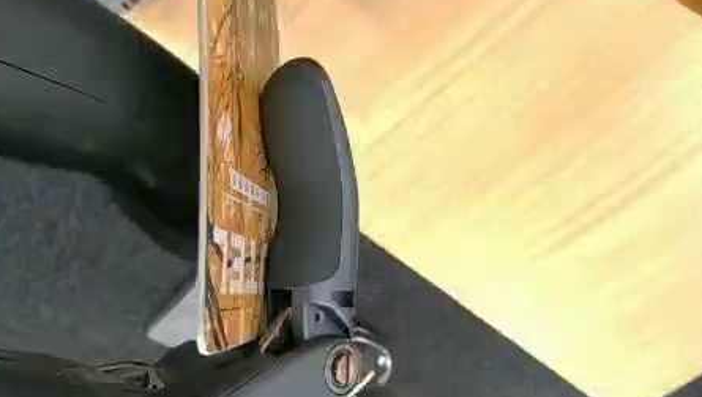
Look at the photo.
Can you tell how far point (144, 273) is from the camera in cm? Reply in plain English.

131.7 centimeters from the camera.

Can you tell how far point (2, 233) is from the camera in cm? Reply in plain English.

115.4 centimeters from the camera.

Can you tell how far point (699, 139) is from the camera in cm? Reply in plain English.

35.0 centimeters from the camera.

Can you tell how far point (693, 205) is from the camera in cm? Reply in plain English.

38.2 centimeters from the camera.

Can you tell how far point (535, 87) is from the camera in cm? Reply in plain English.

30.0 centimeters from the camera.

